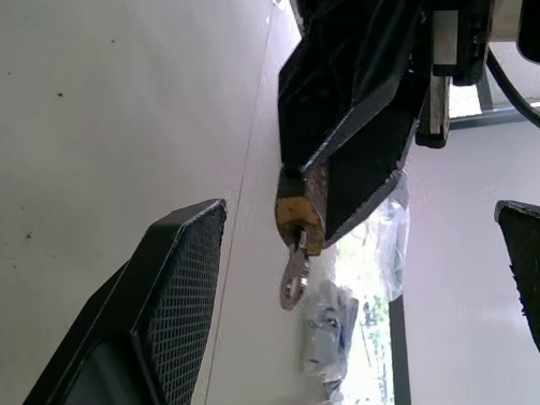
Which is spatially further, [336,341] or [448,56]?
[336,341]

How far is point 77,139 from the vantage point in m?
0.18

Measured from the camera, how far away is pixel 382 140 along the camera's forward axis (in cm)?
12.7

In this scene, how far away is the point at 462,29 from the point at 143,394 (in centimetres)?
12.0

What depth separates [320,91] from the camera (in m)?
0.09

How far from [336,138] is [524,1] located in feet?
0.28

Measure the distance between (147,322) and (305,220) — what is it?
3.9 centimetres

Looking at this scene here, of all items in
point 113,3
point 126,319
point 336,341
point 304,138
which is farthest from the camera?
point 336,341

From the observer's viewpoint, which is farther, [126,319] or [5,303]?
[5,303]

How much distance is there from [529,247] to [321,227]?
43 millimetres

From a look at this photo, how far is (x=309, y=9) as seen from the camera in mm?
126

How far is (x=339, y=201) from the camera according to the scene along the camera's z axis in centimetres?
11.0

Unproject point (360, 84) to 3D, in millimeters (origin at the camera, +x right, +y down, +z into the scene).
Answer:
(18, -23, 82)

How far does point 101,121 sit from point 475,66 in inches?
6.27

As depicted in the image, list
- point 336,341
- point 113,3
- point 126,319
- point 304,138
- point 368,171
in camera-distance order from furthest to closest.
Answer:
point 336,341 > point 113,3 > point 368,171 > point 304,138 > point 126,319

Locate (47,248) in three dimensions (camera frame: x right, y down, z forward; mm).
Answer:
(-81, 17, 157)

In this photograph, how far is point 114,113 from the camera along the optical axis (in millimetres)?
209

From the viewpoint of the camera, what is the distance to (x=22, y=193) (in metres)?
0.15

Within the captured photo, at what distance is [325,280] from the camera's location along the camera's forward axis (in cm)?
49.5

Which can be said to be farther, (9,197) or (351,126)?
(9,197)

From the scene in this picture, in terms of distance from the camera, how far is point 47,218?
15.9cm

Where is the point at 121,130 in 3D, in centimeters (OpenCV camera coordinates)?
(-7.4, -3.6, 21.3)

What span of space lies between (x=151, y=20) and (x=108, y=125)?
0.09m
